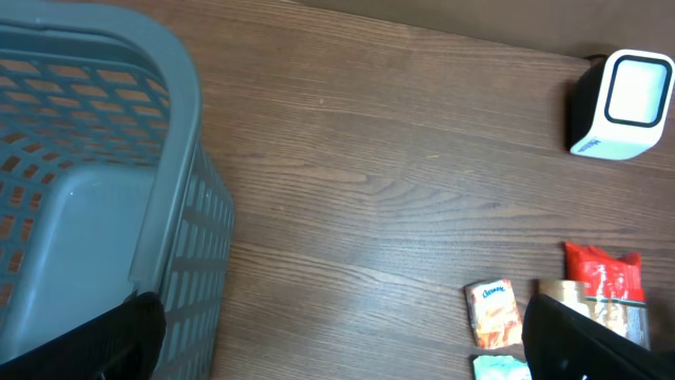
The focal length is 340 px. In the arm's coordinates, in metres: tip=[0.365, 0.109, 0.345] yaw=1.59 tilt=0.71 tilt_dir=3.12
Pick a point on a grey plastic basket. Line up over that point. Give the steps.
Grey plastic basket: pixel (95, 158)
Where the gripper would land: (325, 288)
Gap right in the picture ≈ -0.282 m
Gap up in the picture ≈ 0.147 m
Picture right, in the arm's axes = (cos(yaw), sin(yaw)) = (cos(1.59), sin(1.59)) = (-0.019, 1.000)
Picture up, in the arm's axes = (-sin(yaw), cos(yaw)) = (-1.000, -0.019)
Move = gap right × picture right + gap up × picture up = -0.282 × (-0.019, 1.000) + 0.147 × (-1.000, -0.019) = (-0.142, -0.285) m
Goal = tip + move = (0.365, 0.109) + (-0.142, -0.285) = (0.223, -0.176) m
Length of the move = √((-0.142)² + (-0.285)²) = 0.318 m
Lined up before moving (within 0.02 m)? 0.318 ≥ 0.02, so no
